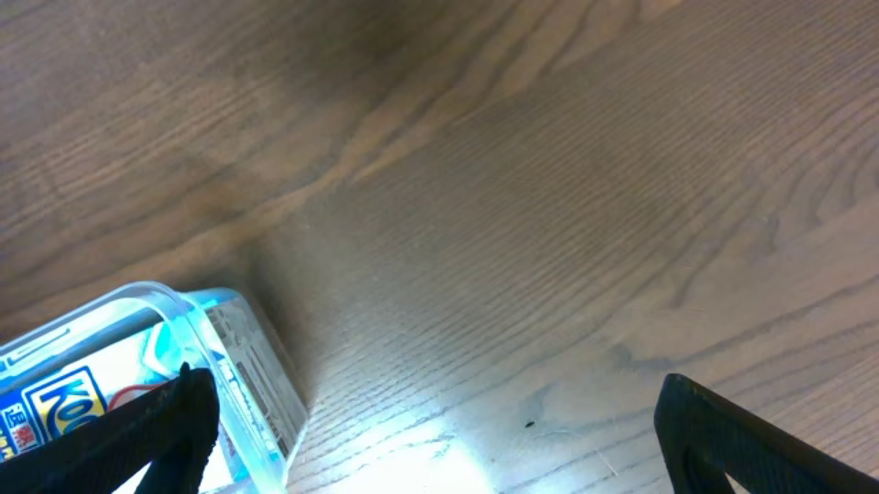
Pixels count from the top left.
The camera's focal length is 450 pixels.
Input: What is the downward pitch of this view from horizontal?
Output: 88 deg.
